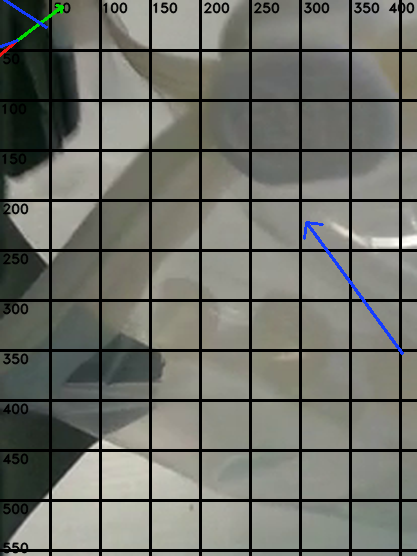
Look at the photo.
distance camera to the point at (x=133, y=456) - 25cm
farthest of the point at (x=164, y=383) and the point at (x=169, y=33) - the point at (x=169, y=33)
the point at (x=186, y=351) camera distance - 26cm
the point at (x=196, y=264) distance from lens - 27cm
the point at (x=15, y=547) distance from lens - 25cm
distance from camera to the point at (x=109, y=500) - 25cm
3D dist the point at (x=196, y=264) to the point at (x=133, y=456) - 7cm
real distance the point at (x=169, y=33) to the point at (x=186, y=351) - 14cm
